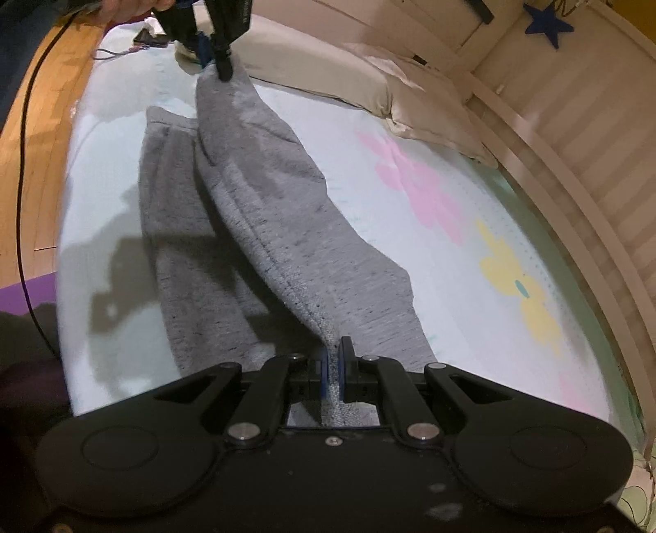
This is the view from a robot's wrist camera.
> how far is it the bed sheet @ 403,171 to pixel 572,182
Approx. 83.2 cm.
